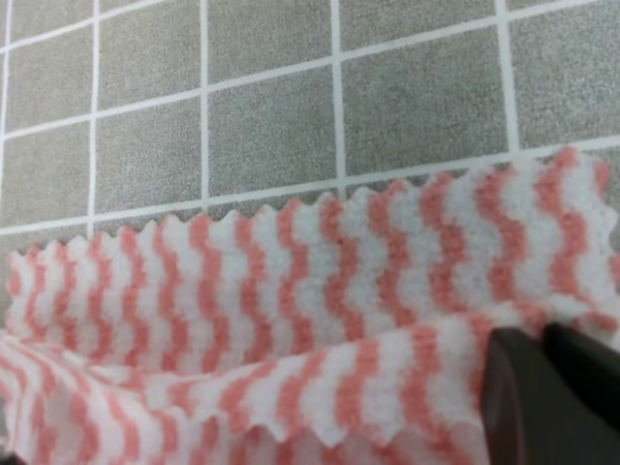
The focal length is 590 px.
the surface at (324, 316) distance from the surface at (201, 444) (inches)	1.9
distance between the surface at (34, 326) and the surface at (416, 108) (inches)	5.9
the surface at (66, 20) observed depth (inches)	8.9
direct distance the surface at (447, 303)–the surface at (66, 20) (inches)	7.0
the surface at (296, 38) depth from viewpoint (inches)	7.2
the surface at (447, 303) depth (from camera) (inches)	6.1
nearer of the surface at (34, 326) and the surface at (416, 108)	surface at (416, 108)
